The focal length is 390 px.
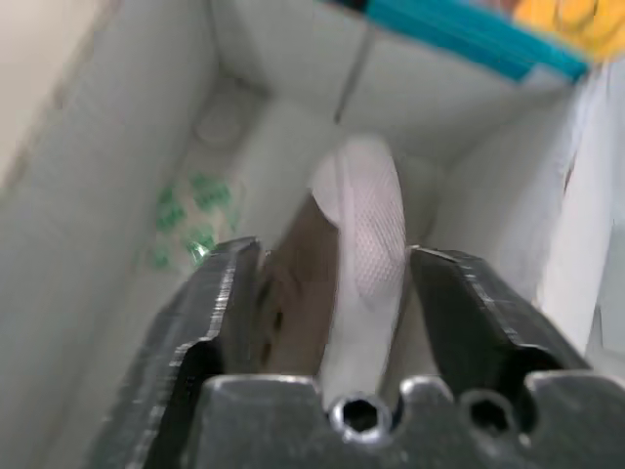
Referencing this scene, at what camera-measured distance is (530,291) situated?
3.91 inches

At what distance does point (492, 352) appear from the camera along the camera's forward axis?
0.216 ft

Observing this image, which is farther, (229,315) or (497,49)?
(497,49)

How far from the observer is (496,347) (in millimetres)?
65

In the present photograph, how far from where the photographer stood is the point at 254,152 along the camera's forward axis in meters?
0.211

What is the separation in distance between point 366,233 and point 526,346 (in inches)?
2.30

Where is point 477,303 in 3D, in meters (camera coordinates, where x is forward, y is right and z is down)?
(0.070, 0.031, 0.013)

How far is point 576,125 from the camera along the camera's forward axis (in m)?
0.111

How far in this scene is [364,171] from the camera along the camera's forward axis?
125 mm

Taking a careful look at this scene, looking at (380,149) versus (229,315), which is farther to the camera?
(380,149)

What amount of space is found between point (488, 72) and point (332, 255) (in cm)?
8.1

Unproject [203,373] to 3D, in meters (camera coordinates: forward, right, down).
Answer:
(0.063, -0.017, 0.023)

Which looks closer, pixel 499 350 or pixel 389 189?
pixel 499 350

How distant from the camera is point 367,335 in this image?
4.48 inches

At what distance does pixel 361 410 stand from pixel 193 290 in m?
0.036

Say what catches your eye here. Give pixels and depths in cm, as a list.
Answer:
- shoe (356,235): 11.4 cm

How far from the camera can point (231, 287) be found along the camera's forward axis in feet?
0.239

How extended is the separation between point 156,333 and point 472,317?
0.057m
